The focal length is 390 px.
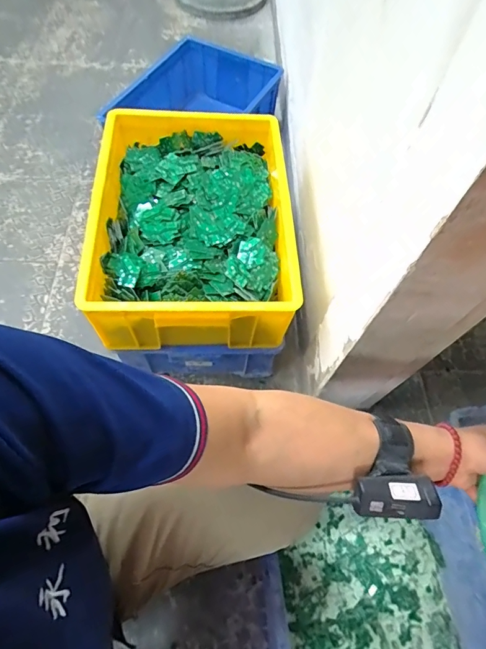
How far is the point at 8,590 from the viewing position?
181mm

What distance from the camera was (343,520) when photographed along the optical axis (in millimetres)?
750

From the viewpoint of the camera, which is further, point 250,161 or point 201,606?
point 250,161

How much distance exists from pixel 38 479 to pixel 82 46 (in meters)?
1.844

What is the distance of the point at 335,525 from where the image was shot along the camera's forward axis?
0.747 metres

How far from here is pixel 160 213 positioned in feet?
2.362

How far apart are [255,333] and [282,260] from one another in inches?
5.58

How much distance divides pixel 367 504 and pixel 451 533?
1.488 feet

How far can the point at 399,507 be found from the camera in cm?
33.6

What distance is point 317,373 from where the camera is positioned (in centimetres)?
71.2

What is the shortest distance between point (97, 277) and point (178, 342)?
0.184 metres

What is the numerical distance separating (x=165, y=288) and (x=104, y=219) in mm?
168

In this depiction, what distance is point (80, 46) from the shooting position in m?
1.545

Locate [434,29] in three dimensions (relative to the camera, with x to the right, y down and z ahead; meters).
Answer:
(0.249, -0.382, 0.500)

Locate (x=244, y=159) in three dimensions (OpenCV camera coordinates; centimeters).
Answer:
(0.3, -34.4, 80.6)

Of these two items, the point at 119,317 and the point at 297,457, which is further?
the point at 119,317

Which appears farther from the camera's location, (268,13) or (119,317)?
(268,13)

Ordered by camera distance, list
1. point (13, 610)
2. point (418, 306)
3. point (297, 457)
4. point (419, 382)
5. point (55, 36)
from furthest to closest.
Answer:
point (55, 36)
point (419, 382)
point (418, 306)
point (297, 457)
point (13, 610)

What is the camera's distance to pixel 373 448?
36.5cm

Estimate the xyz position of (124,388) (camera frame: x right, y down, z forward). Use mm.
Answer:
(-74, 40, 242)

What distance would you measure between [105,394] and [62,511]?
0.075 m

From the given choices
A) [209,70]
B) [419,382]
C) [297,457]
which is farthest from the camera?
[209,70]

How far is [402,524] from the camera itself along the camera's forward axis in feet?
2.484
